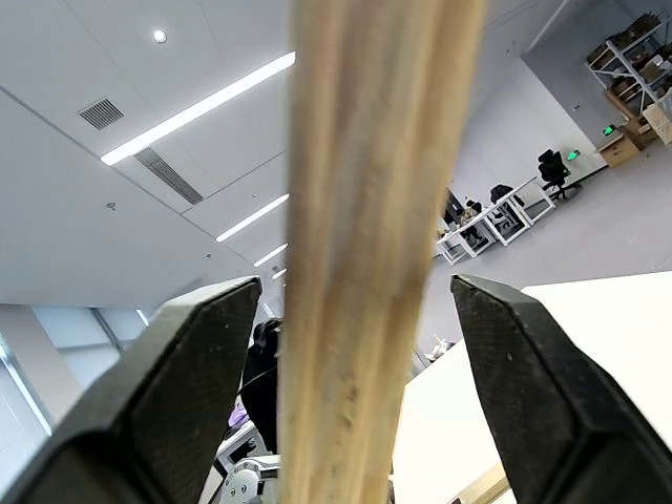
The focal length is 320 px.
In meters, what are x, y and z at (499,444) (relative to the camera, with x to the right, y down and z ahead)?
(0.034, 0.041, 0.074)

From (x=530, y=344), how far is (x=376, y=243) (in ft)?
0.13

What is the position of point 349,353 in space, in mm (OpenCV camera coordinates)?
(0, 24, 88)

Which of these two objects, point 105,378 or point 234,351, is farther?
point 234,351

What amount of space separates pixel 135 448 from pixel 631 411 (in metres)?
0.08

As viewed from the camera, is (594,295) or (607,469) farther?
(594,295)

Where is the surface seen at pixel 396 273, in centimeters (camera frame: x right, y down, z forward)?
(1.2, 0.2, 8.3)

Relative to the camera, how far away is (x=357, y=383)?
0.294 feet

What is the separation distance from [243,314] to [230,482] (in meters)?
0.27

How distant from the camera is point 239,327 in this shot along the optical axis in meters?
0.09

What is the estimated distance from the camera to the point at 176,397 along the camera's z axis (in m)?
0.06

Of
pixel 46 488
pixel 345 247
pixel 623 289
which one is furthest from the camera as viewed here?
pixel 623 289

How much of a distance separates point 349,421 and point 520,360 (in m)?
0.05

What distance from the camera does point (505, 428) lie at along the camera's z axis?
70mm

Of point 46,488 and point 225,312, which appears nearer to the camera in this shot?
point 46,488

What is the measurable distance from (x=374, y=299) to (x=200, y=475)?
55mm

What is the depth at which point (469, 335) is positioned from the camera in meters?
0.09

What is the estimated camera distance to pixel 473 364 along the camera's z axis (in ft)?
0.30

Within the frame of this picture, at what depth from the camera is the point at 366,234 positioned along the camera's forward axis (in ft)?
0.26

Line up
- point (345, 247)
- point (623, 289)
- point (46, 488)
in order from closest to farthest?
point (46, 488) → point (345, 247) → point (623, 289)

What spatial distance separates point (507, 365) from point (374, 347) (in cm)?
3.3

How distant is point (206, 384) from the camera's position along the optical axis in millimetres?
70

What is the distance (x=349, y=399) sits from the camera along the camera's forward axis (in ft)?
0.30
